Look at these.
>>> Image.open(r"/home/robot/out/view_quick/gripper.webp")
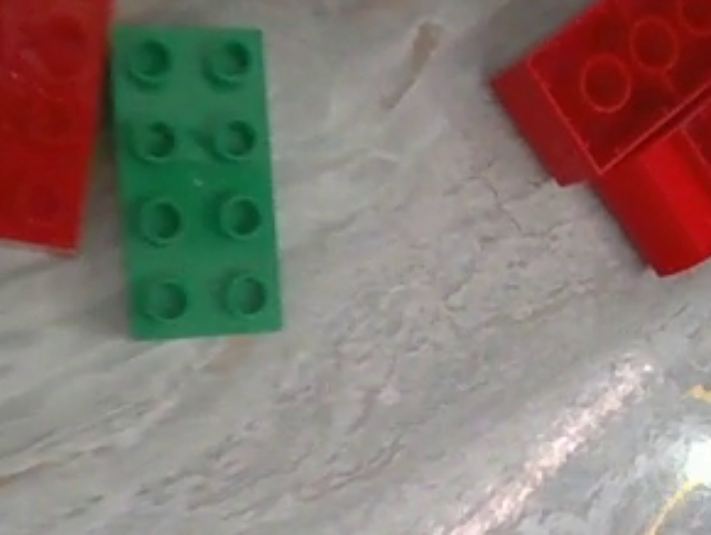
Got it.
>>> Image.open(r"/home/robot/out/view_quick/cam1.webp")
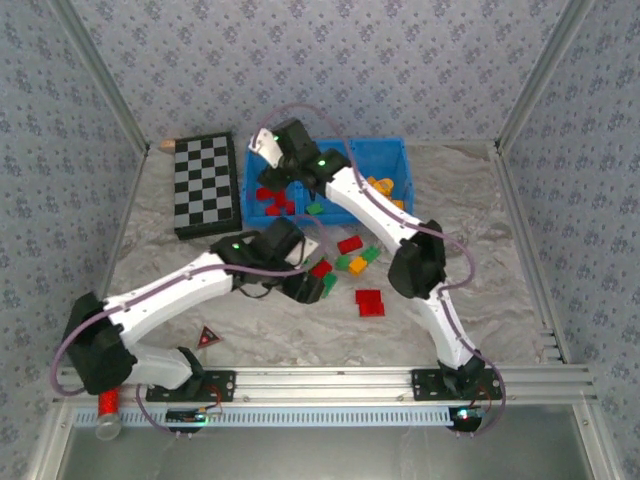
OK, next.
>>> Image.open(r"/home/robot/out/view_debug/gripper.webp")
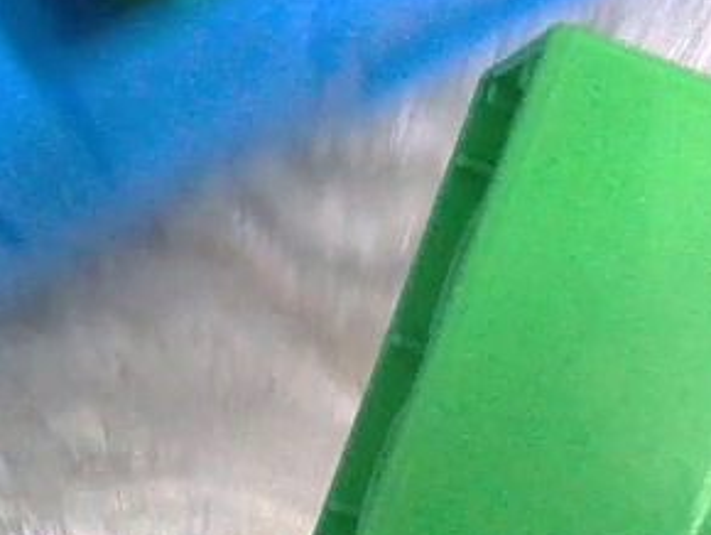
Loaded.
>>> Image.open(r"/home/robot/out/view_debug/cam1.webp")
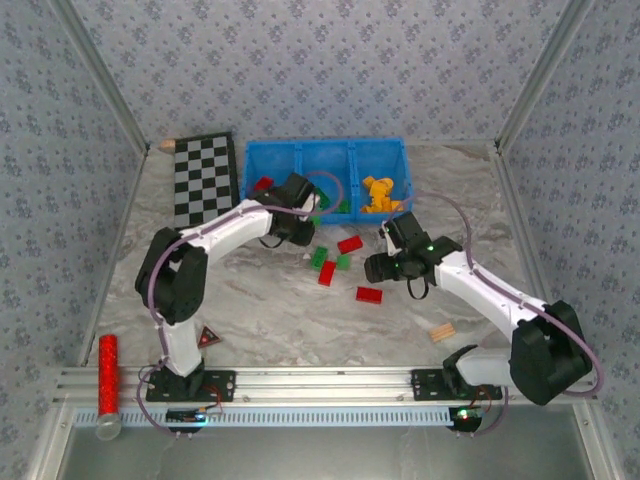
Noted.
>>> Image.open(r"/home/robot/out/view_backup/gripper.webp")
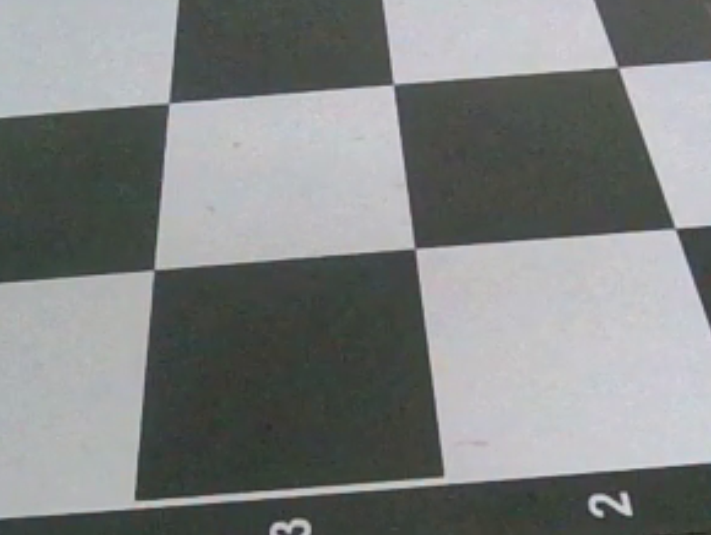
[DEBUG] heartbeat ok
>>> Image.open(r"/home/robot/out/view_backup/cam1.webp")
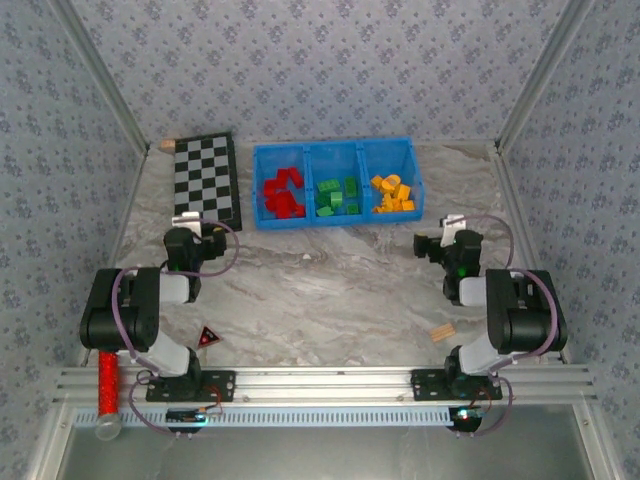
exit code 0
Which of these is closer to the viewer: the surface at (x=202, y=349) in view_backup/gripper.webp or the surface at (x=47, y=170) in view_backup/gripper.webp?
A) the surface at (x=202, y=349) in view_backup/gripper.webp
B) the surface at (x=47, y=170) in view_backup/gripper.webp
A)
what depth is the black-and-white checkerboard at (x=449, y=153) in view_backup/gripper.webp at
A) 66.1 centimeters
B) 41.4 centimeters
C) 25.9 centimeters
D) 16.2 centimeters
D)
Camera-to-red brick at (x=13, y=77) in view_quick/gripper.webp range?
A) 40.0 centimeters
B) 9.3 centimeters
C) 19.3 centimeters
C)
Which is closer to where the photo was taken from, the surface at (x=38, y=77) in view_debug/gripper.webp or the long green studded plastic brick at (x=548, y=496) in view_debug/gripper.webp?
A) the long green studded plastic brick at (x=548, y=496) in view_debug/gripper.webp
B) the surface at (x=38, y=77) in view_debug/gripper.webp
A)
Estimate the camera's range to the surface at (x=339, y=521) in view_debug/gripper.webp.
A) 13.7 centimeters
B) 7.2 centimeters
B)
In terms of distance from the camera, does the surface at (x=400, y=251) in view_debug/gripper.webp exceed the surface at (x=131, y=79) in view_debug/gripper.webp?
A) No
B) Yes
B)
